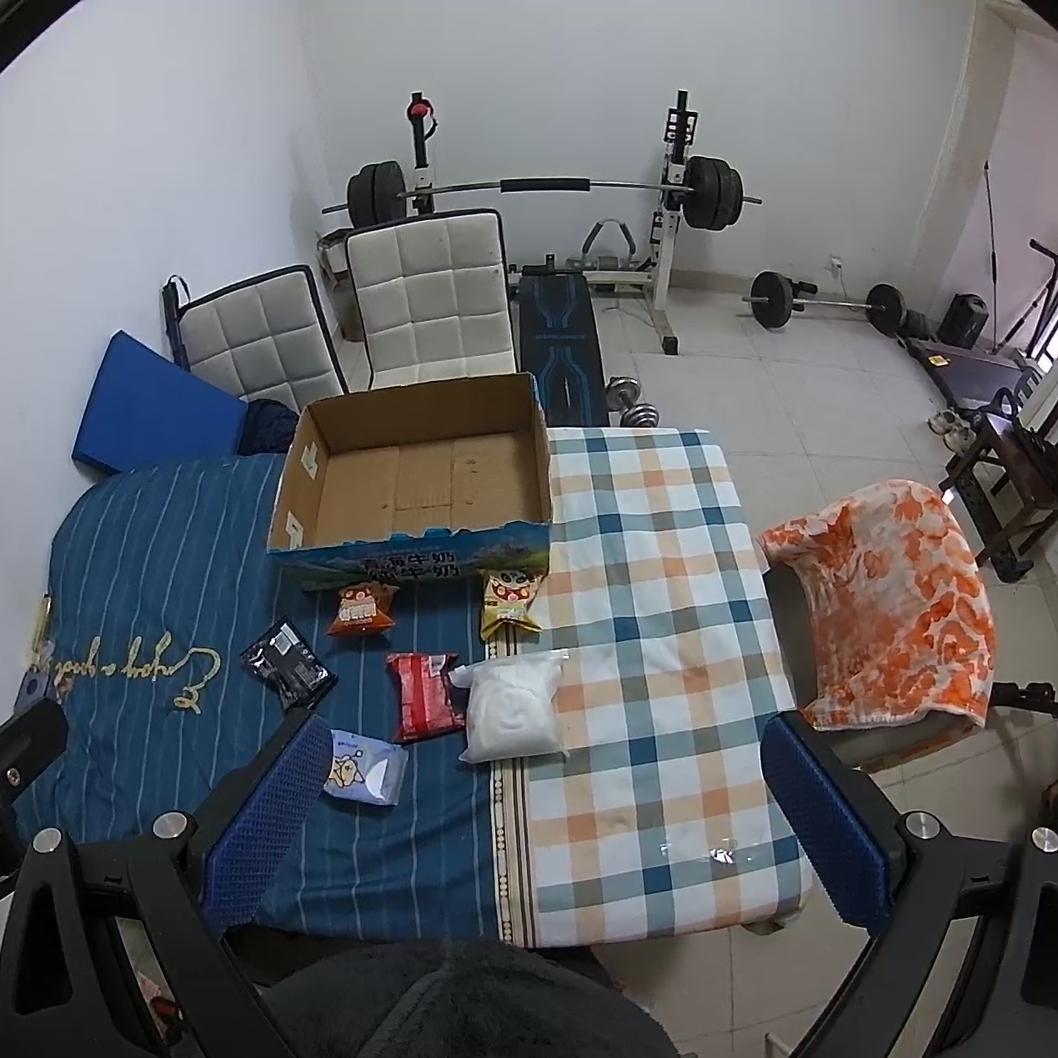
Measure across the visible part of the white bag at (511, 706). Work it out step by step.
Actual size ≈ 10.5 cm
Endpoints: (506, 657), (518, 758)
Size in pixels = √((518 - 506)² + (758 - 657)²) = 102 px
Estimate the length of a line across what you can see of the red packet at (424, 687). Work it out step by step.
Actual size ≈ 9.2 cm
Endpoints: (420, 653), (430, 737)
Size in pixels = √((430 - 420)² + (737 - 653)²) = 85 px
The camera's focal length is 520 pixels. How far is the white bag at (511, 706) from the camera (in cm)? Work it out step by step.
Distance = focal length × actual size / size in pixels = 520 × 10.5 / 102 = 53.5 cm
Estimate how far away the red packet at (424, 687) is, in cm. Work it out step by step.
Distance = focal length × actual size / size in pixels = 520 × 9.2 / 85 = 56.3 cm
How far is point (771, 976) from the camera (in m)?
0.851
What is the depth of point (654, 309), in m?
2.059
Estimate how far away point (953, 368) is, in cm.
195.3
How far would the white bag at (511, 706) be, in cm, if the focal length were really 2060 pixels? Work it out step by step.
Distance = focal length × actual size / size in pixels = 2060 × 10.5 / 102 = 212.1 cm
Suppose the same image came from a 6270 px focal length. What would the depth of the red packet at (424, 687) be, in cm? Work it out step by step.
Distance = focal length × actual size / size in pixels = 6270 × 9.2 / 85 = 678.6 cm
